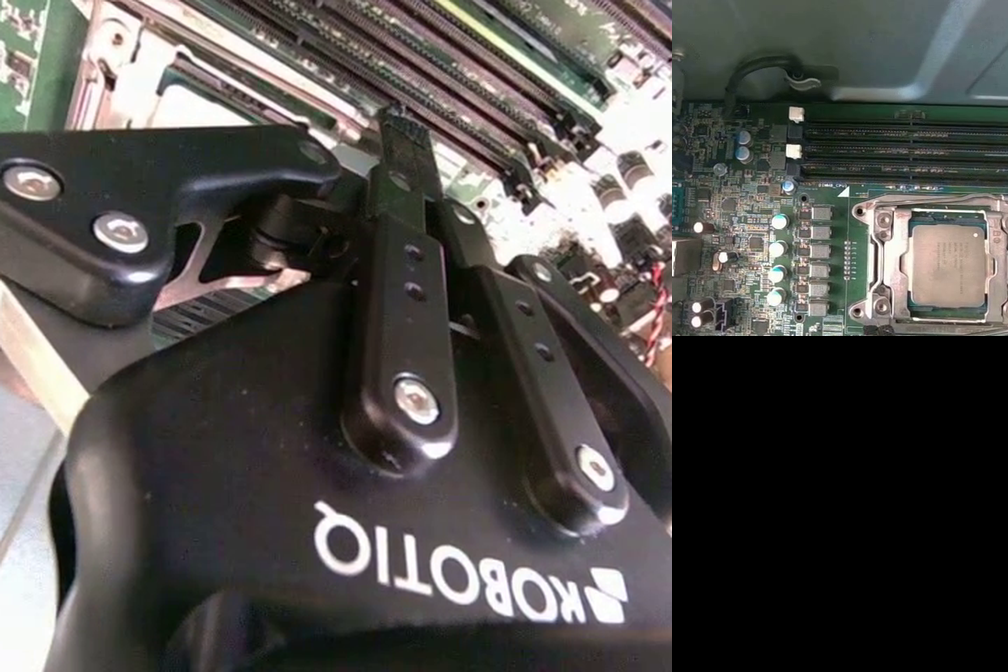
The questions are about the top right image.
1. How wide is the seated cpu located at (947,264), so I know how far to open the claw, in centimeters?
4.4 cm
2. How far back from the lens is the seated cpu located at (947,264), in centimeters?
16.9 cm
